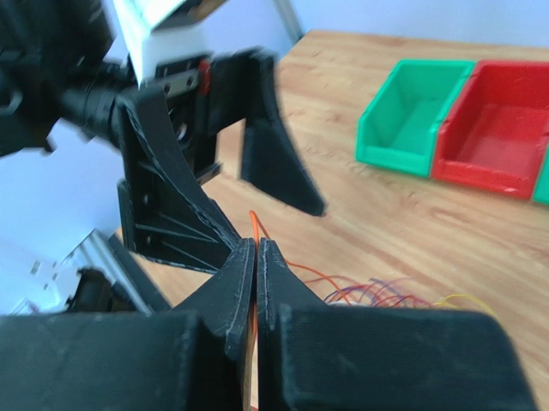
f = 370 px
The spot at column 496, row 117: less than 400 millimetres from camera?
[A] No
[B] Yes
[A]
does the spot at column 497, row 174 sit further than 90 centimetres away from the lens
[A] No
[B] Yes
[A]
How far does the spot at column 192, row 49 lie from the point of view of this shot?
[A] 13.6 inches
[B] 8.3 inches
[B]
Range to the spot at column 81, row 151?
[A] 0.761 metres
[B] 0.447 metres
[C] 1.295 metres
[A]
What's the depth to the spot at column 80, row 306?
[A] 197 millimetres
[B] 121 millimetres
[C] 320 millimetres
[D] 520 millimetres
[D]
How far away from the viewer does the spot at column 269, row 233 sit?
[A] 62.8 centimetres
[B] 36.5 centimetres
[A]
